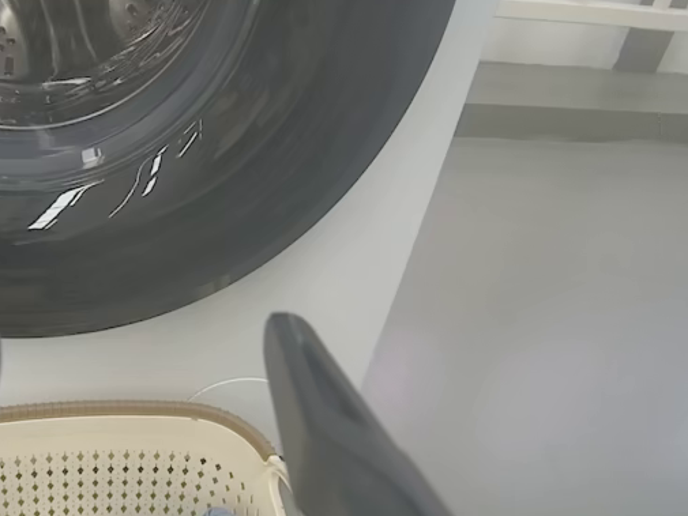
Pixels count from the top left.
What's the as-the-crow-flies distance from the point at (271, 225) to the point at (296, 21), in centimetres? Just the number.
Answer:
11.9
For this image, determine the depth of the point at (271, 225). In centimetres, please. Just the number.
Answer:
41.0
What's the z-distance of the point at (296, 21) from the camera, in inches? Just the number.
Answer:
14.0
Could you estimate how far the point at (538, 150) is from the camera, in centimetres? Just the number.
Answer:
132.0
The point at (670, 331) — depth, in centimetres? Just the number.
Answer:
95.1
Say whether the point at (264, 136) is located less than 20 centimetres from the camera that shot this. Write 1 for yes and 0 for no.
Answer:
0
